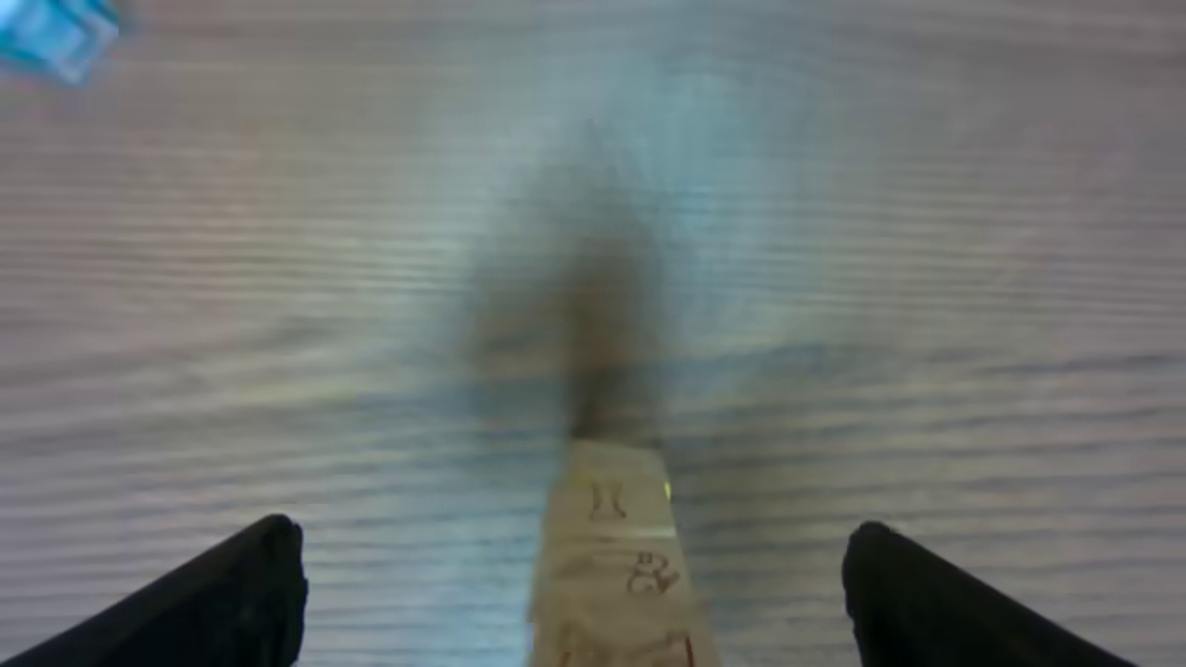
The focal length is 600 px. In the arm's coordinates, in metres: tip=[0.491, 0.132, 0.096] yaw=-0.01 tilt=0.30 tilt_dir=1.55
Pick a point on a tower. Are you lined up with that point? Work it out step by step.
Tower: at (612, 575)
Spot straight below the gripper: (588, 402)
Error right in the image: about 0.005 m
Error up in the image: about -0.015 m
Image right, in the arm's axes = (cos(yaw), sin(yaw)) = (cos(-0.01), sin(-0.01)) = (1.000, -0.010)
Image up, in the arm's axes = (-sin(yaw), cos(yaw)) = (0.010, 1.000)
Move = error right * image right + error up * image up = 0.005 * (1.000, -0.010) + (-0.015) * (0.010, 1.000) = (0.005, -0.015) m
Target = tip + move = (0.491, 0.132) + (0.005, -0.015) = (0.496, 0.117) m
Length of the move = sqrt(0.005^2 + (-0.015)^2) = 0.016 m
Lined up (within 0.02 m)? 0.016 < 0.02, so yes
